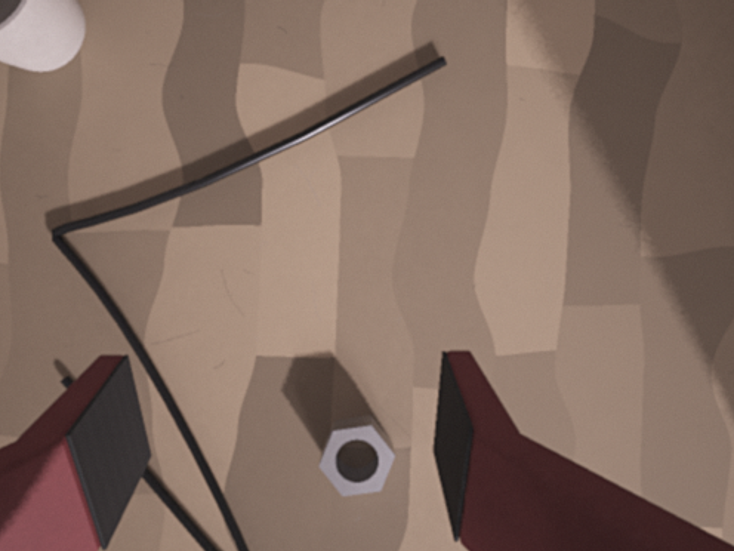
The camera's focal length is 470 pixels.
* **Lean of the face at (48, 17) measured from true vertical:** 6 deg
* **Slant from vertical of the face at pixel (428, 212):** 90 deg
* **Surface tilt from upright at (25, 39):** 5 deg
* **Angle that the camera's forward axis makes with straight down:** 1 deg
